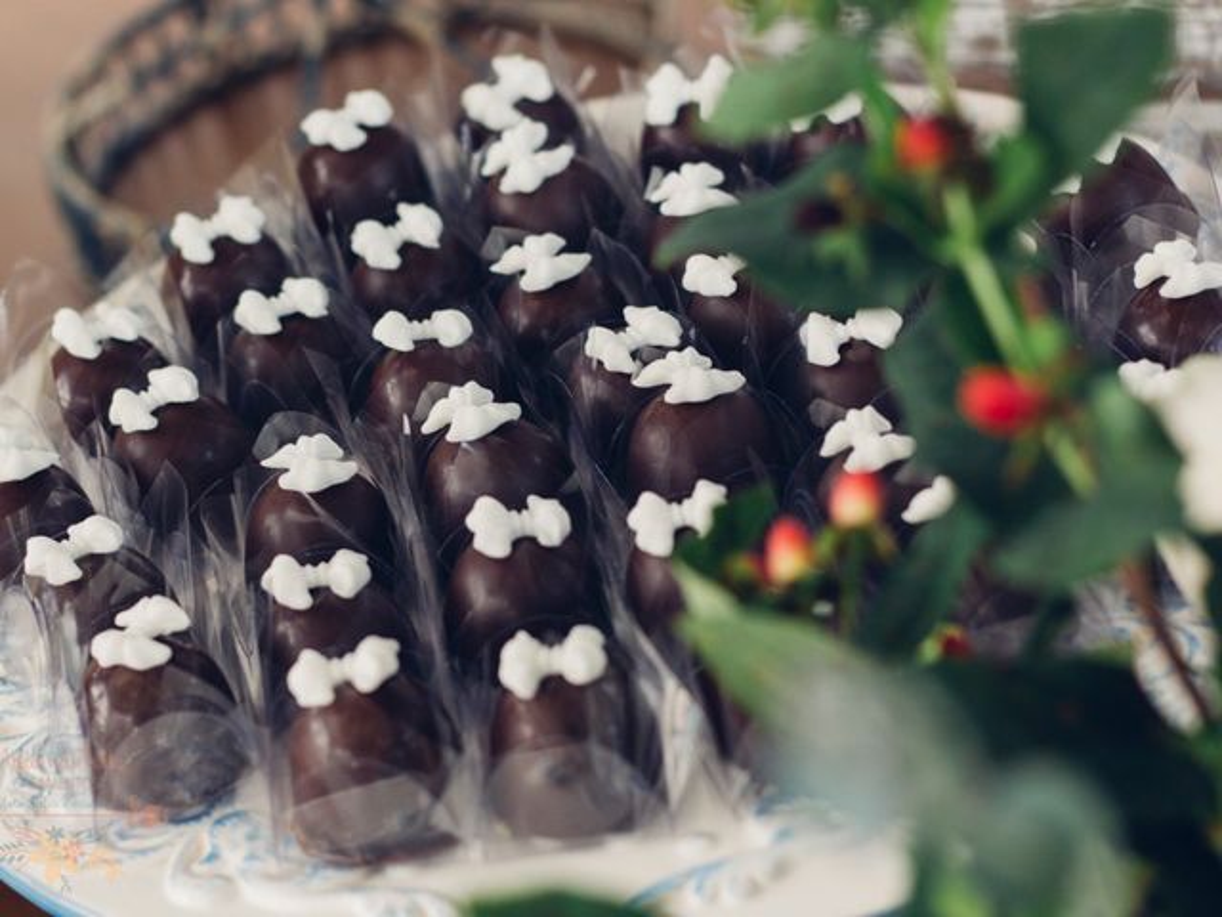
1. I'm curious how wide the chocolate covered treat at pixel (363, 755) is. Answer in a sentence.
That'd be about 3.0 centimetres.
2. Looking at the red berry at pixel (1001, 402), how wide is it? Tell me briefly.
roughly 0.9 centimetres
3. Next: overall length of the white sugar bow at pixel (342, 671). Tell me briefly.
Probably 2.1 centimetres.
